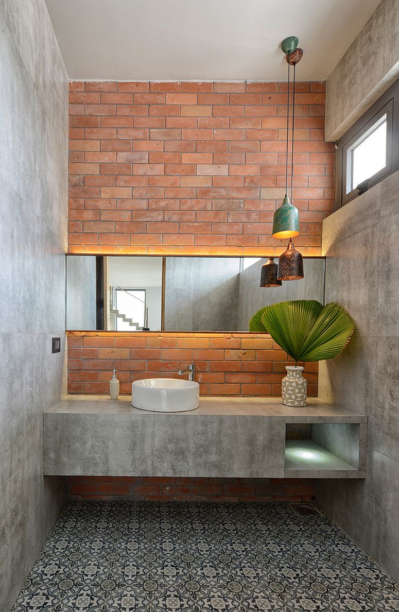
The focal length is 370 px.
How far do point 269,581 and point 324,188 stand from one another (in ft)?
8.73

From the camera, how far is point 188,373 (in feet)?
8.96

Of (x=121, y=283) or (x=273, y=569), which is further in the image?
(x=121, y=283)

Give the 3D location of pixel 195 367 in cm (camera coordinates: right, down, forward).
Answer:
(-3, 48, 284)

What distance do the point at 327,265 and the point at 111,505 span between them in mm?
2445

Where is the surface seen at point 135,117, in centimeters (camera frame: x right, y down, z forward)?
(-50, -148, 286)

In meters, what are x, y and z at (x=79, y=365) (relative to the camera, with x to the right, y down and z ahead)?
(-0.93, 0.46, 2.82)

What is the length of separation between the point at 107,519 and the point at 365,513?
1.68 m

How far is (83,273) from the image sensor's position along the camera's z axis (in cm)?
280

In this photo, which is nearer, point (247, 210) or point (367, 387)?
point (367, 387)

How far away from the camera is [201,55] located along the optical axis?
102 inches

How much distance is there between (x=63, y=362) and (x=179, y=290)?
102cm

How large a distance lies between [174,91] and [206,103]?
266 millimetres

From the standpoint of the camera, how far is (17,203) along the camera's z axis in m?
1.78

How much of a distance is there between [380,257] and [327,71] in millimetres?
1636

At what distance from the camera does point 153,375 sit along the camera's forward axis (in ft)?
9.27

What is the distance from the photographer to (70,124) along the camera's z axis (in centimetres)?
284

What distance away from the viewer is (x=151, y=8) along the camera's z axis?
2.19 metres

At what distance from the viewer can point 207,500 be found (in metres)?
2.82

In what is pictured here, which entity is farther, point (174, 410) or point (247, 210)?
point (247, 210)

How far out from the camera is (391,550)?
1939mm
